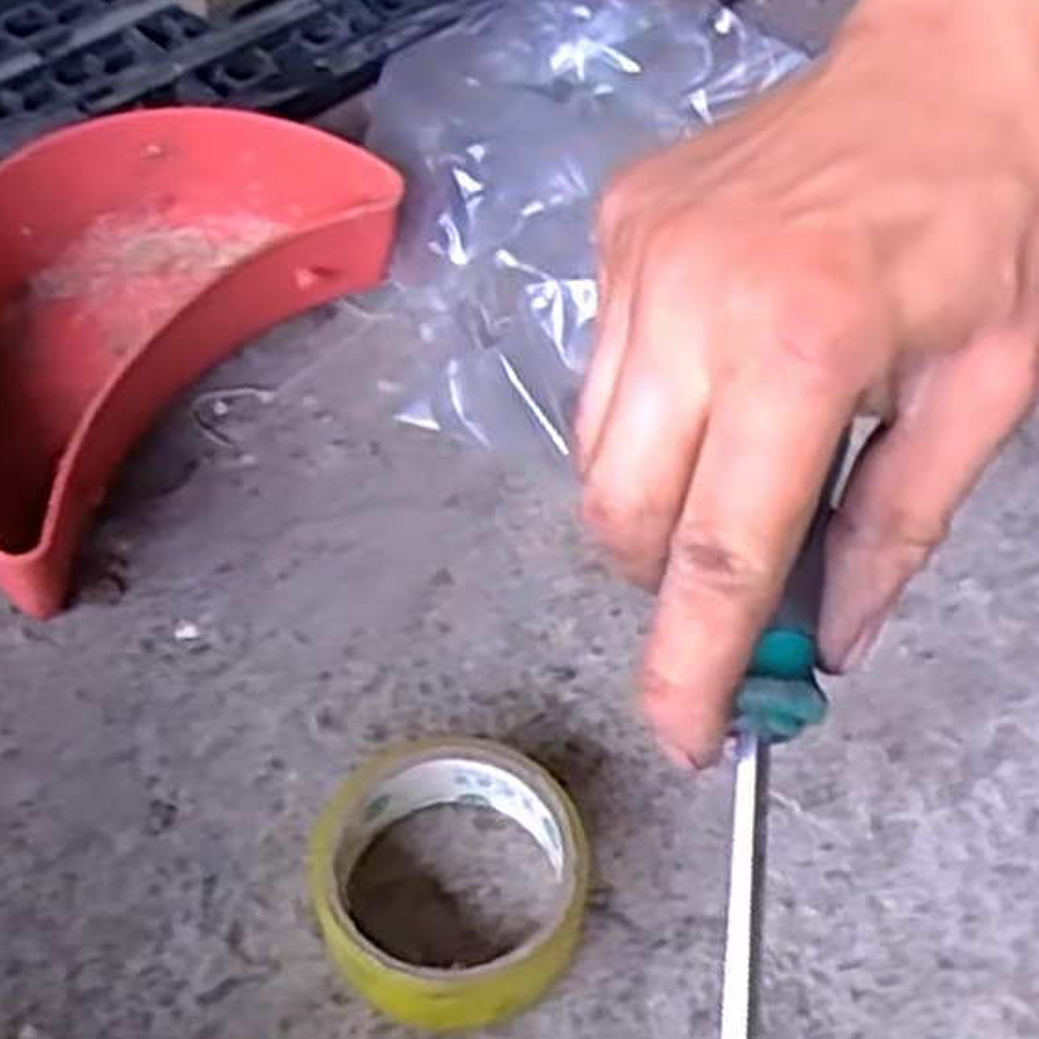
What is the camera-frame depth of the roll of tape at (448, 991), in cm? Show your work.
Edge pixels: (446, 735), (446, 1033)
True size across the line of sight ≈ 10.7 cm
Size in pixels = 1033 - 735 = 298 px
Focal length ≈ 1390 px
Distance from the camera = focal length × true size / size in pixels = 1390 × 10.7 / 298 = 49.9 cm
